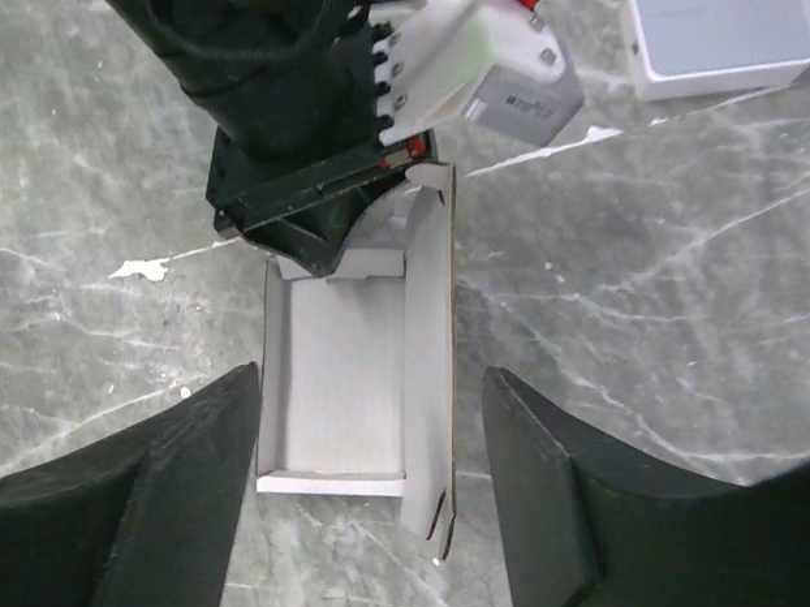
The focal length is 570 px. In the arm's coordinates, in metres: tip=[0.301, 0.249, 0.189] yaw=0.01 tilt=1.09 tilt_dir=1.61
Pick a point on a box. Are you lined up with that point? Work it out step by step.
Box: at (707, 46)
Spot straight below the gripper: (402, 410)
Gap right in the picture ≈ 0.183 m
Gap up in the picture ≈ 0.213 m
Picture right, in the arm's axes = (cos(yaw), sin(yaw)) = (cos(0.01), sin(0.01)) = (1.000, 0.010)
Picture up, in the arm's axes = (-sin(yaw), cos(yaw)) = (-0.010, 1.000)
Move = gap right × picture right + gap up × picture up = 0.183 × (1.000, 0.010) + 0.213 × (-0.010, 1.000) = (0.181, 0.215) m
New position = tip + move = (0.301, 0.249) + (0.181, 0.215) = (0.482, 0.464) m
Length of the move = √(0.181² + 0.215²) = 0.281 m
Lined up (within 0.02 m)? 0.281 ≥ 0.02, so no
